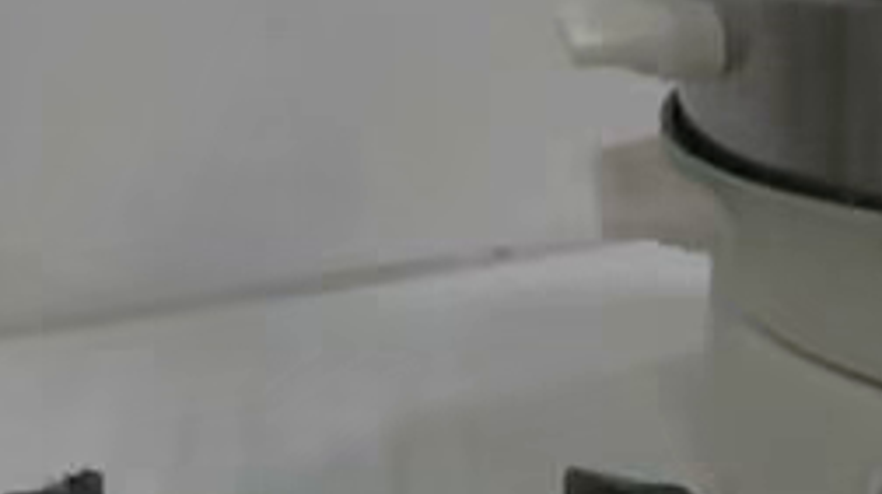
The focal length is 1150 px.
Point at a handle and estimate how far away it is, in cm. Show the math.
Position in the image: (642, 29)
Endpoints: (561, 28), (722, 28)
Apparent size = 722 - 561 = 161 px
Real size ≈ 5.1 cm
Distance = focal length × real size / apparent size = 1150 × 5.1 / 161 = 36.4 cm
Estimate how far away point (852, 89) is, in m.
0.299
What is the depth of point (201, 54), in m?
0.688
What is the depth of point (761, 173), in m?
0.338
